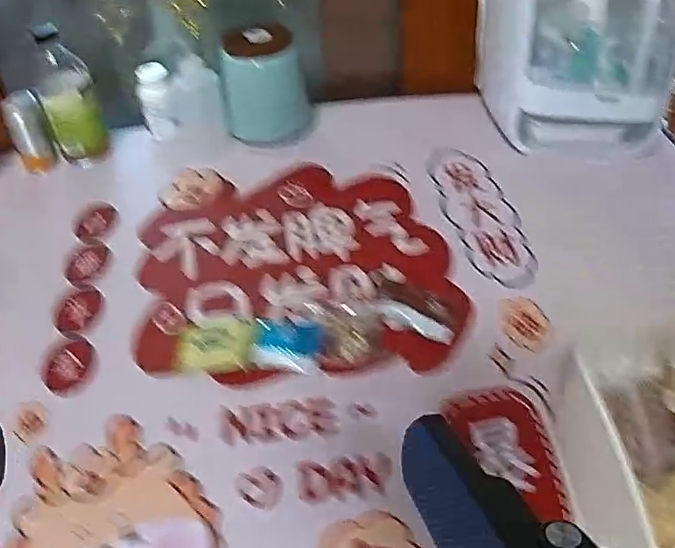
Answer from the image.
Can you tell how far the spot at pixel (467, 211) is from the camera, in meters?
The spot at pixel (467, 211) sits about 0.603 m away.
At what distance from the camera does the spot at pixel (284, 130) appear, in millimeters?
That's 676 mm.
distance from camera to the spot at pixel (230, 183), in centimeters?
About 63.6 cm from the camera.
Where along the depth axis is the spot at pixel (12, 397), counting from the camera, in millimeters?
Estimated at 426 mm.
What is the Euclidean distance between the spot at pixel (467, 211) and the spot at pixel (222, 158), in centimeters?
The distance is about 31.3 cm.
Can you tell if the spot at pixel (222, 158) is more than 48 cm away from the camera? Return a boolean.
True
